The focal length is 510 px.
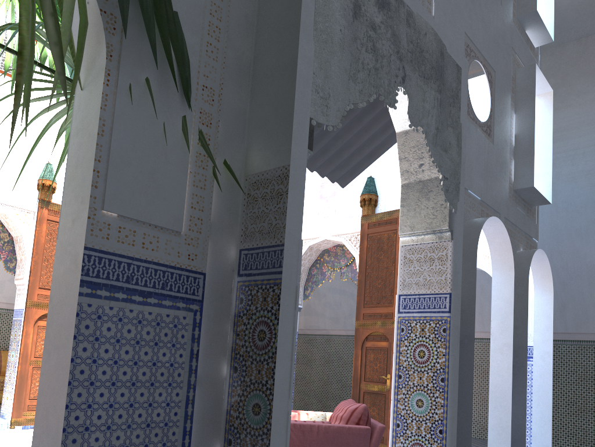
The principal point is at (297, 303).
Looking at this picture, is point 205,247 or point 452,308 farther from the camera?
point 452,308

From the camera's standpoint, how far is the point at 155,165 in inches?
58.2

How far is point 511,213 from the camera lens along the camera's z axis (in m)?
3.82

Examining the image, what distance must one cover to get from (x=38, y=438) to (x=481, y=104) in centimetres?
487

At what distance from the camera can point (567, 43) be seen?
662cm

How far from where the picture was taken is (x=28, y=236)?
5.61 metres

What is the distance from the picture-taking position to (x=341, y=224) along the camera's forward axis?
18.8 ft

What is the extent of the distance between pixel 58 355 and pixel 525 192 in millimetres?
3730

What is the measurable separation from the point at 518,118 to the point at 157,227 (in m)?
3.46

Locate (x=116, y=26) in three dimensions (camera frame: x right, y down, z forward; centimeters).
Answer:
(-50, -76, 140)

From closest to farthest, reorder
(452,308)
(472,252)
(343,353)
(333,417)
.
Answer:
(452,308) → (472,252) → (333,417) → (343,353)

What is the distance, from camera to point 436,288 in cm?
242

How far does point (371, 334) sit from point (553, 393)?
2.68 m

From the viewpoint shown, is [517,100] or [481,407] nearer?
[517,100]

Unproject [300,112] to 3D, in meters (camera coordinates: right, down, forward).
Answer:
(0.01, -0.58, 1.54)

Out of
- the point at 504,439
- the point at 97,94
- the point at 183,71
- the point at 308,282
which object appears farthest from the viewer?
the point at 308,282

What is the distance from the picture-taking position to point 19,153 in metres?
5.56

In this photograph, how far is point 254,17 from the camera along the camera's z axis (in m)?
1.83

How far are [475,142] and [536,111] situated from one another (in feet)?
4.78

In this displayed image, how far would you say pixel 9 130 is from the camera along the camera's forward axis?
5.49m

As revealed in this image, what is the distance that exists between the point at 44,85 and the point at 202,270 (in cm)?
544

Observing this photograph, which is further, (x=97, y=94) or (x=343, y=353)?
(x=343, y=353)

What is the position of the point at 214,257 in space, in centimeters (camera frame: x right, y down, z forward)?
(-27, -15, 166)
